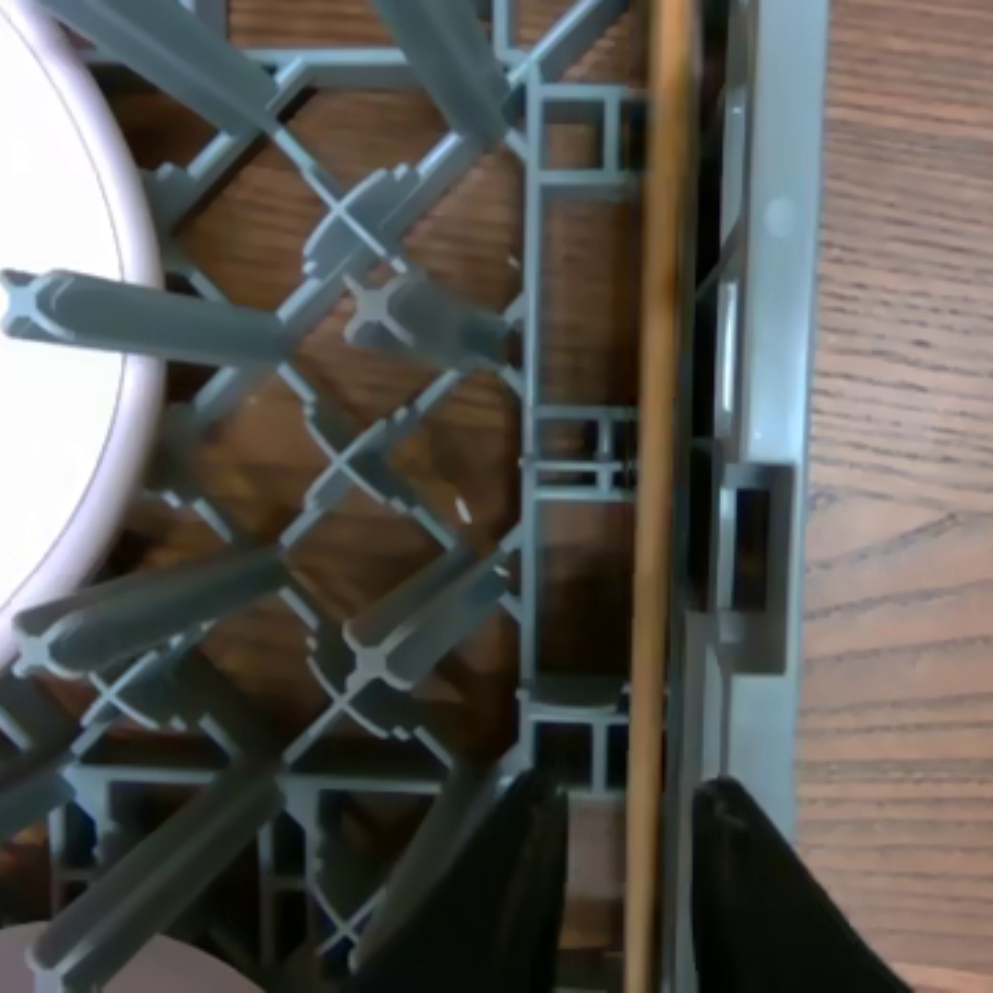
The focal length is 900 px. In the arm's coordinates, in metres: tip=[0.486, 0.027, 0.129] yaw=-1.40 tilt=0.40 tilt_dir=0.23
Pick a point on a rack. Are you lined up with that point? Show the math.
Rack: pixel (768, 277)
Spot straight below the gripper: (638, 605)
Offset right in the image ≈ 0.018 m
Offset up in the image ≈ 0.061 m
Image right, in the arm's axes = (cos(yaw), sin(yaw)) = (cos(-1.40), sin(-1.40)) = (0.170, -0.985)
Image up, in the arm's axes = (-sin(yaw), cos(yaw)) = (0.985, 0.170)
Move = offset right * image right + offset up * image up = 0.018 * (0.170, -0.985) + 0.061 * (0.985, 0.170) = (0.063, -0.007) m
New position = tip + move = (0.486, 0.027) + (0.063, -0.007) = (0.549, 0.020) m
Length of the move = sqrt(0.063^2 + (-0.007)^2) = 0.063 m
Lined up (within 0.02 m)? 0.063 >= 0.02, so no
